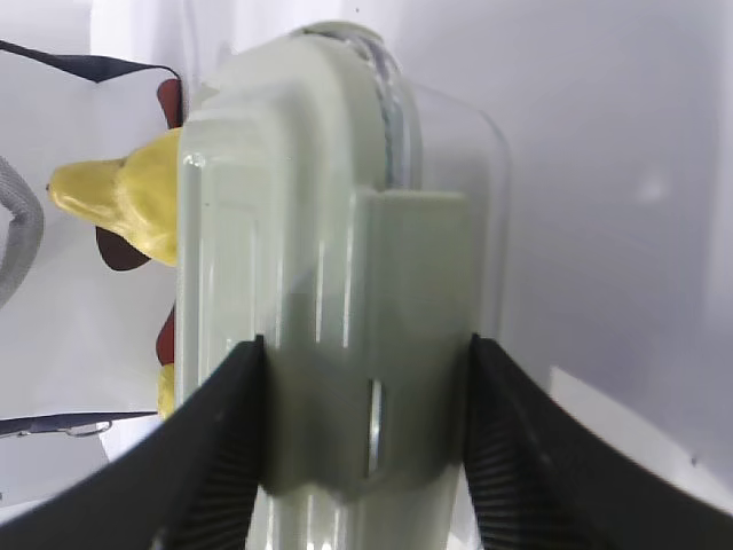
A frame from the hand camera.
Input: Could you check if the point at column 506, row 126 is closer to the camera than 0.071 metres? Return a boolean.
Output: false
Input: If I drew a straight line from the point at column 265, row 246 to the point at column 452, row 440, how long would it be, in meters?
Output: 0.051 metres
Input: How far off is the point at column 423, row 440 from the point at column 671, row 305, in meters?
Output: 0.054 metres
